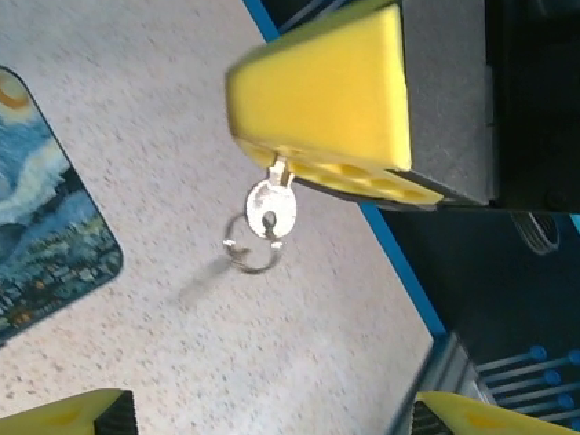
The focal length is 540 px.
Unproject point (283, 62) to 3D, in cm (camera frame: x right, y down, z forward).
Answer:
(-0.2, -3.3, 11.3)

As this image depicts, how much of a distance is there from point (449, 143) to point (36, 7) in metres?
0.399

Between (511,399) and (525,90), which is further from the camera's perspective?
(511,399)

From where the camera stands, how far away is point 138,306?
37.0 centimetres

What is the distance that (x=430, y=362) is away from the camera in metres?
0.661

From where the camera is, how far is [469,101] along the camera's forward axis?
0.425 ft

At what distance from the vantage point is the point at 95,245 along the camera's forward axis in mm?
274

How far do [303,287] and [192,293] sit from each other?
145 millimetres

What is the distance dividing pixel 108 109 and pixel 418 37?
1.177ft

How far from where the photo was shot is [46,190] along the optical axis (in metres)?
0.265

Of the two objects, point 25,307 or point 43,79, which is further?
point 43,79

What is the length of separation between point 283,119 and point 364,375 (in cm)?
46.9

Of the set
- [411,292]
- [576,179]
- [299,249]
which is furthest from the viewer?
[411,292]

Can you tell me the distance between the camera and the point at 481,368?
0.738 meters

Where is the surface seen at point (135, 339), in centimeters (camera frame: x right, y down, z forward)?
(-10.4, 8.2, 35.7)

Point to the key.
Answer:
[272, 209]

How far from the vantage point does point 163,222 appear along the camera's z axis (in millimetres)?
421

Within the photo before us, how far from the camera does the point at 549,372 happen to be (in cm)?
69.7
